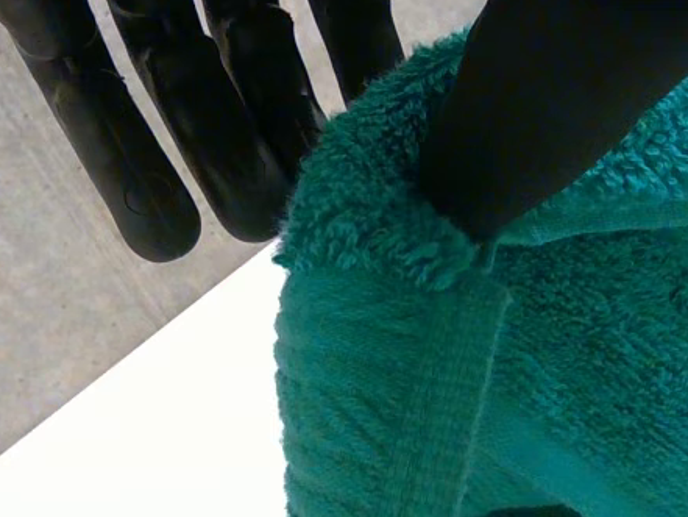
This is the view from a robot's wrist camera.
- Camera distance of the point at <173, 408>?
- ~50.9 cm.
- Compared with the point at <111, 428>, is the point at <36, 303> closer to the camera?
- No.
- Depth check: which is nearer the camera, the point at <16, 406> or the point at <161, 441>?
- The point at <161, 441>.
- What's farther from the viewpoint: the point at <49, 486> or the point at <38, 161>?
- The point at <38, 161>.
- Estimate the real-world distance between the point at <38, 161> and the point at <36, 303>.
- ~15.1 cm.
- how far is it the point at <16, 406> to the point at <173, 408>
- ~23.6 cm.
